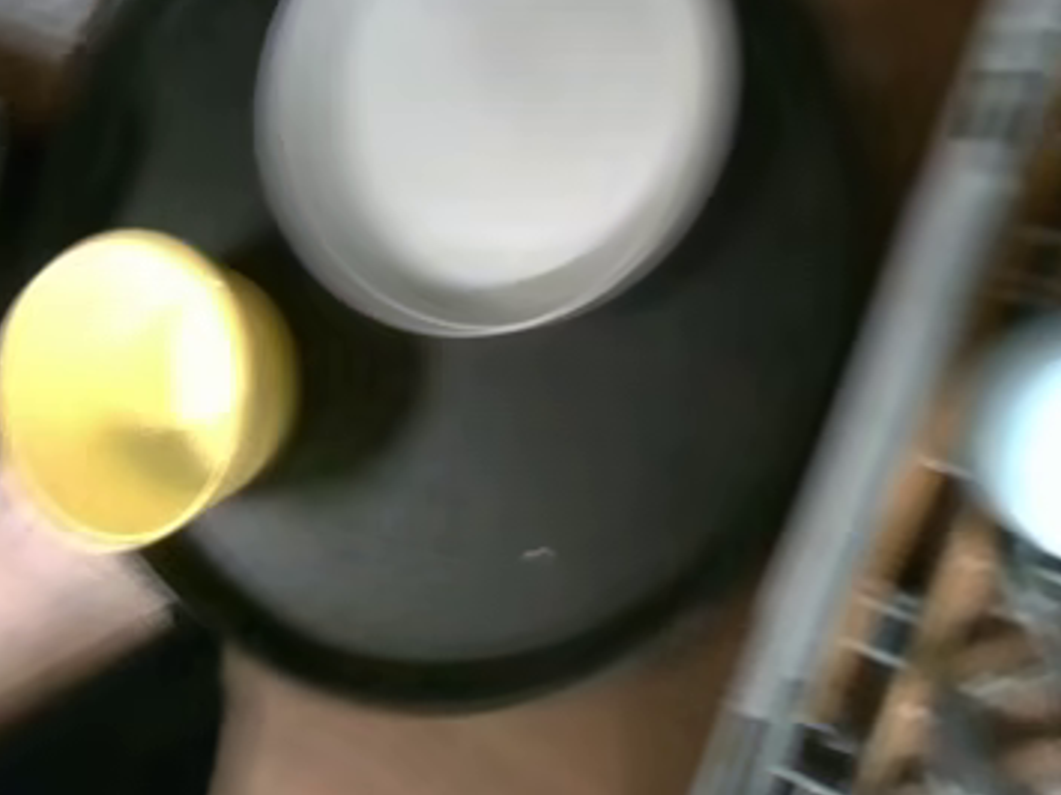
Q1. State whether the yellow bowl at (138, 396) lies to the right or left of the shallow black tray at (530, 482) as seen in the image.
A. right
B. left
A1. B.

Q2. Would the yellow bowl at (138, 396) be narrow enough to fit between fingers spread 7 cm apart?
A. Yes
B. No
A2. B.

